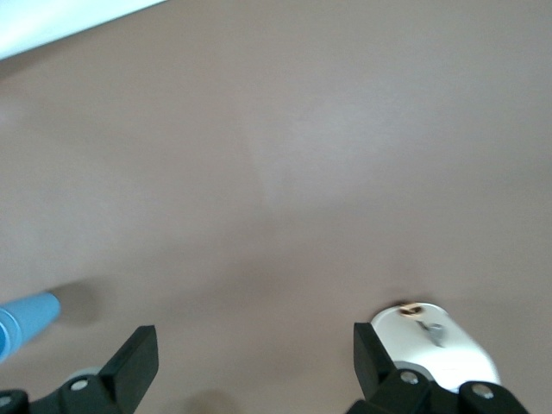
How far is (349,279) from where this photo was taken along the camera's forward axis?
589 millimetres

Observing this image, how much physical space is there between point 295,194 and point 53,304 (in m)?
0.486

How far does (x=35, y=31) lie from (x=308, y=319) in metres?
0.684

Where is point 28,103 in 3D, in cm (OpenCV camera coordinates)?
(-44.6, -18.7, 59.2)

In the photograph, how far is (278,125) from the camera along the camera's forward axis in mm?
568

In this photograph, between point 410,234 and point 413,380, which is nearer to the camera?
point 413,380

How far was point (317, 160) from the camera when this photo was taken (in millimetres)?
570

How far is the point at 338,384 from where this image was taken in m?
0.612

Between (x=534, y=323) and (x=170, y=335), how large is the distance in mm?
652

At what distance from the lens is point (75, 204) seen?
605mm

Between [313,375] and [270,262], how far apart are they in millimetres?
227

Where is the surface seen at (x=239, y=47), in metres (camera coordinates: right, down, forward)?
(-0.065, -0.271, 0.558)

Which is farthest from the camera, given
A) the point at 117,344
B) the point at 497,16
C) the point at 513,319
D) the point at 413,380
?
the point at 117,344

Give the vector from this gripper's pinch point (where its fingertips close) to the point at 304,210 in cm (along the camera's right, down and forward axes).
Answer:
(5.7, -5.5, 41.7)

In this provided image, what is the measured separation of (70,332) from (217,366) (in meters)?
0.291

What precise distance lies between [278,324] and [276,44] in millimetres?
488

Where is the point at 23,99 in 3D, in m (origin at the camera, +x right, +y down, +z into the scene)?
(-0.455, -0.195, 0.592)

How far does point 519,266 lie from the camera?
0.568 meters

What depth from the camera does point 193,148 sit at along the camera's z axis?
0.581m

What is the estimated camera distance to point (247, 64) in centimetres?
56.0

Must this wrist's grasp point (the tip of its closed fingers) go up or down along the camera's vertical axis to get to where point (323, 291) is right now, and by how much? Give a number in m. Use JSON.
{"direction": "down", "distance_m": 0.089}

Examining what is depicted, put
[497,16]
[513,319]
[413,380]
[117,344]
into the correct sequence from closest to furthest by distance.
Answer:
1. [413,380]
2. [497,16]
3. [513,319]
4. [117,344]

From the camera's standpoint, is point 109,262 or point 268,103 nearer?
point 268,103

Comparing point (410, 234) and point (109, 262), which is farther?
point (109, 262)

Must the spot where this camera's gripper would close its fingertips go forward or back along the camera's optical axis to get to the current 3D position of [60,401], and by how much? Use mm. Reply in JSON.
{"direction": "back", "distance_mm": 66}

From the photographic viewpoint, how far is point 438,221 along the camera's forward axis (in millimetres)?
569

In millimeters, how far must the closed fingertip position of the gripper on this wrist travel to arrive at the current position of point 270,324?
469
